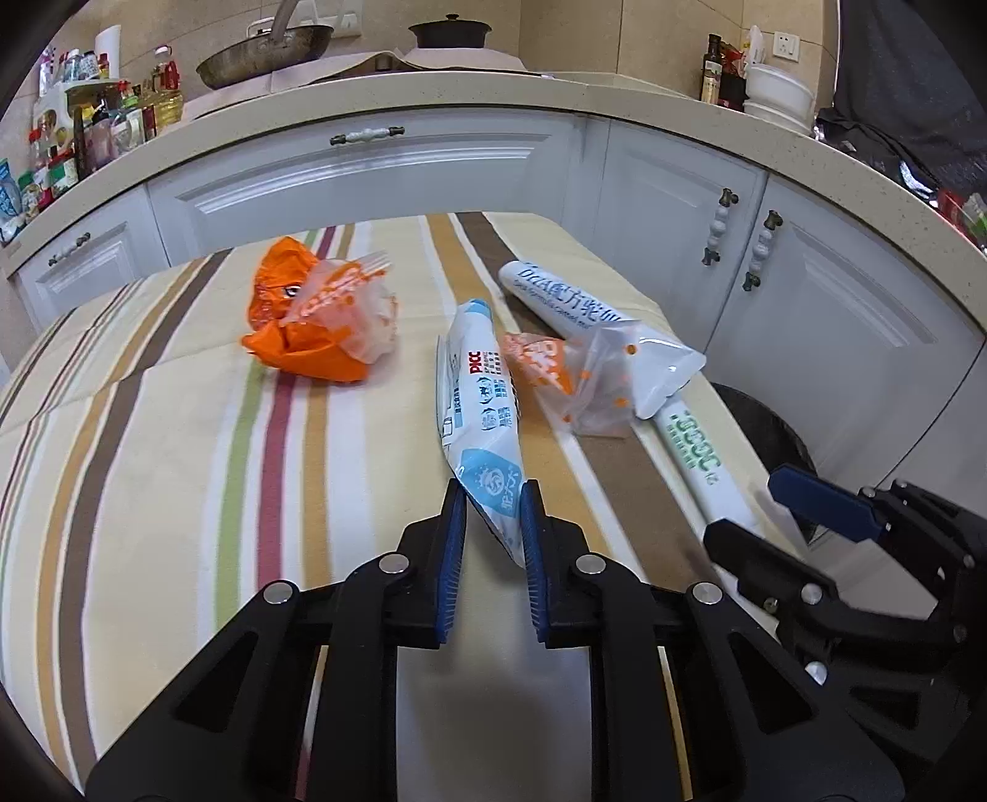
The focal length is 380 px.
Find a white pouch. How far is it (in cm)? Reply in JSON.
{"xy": [474, 391], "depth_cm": 14.3}
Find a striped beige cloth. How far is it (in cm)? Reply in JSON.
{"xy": [173, 474], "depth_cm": 13.5}
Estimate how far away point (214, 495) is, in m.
0.131
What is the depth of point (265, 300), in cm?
16.9
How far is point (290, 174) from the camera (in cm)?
46.5
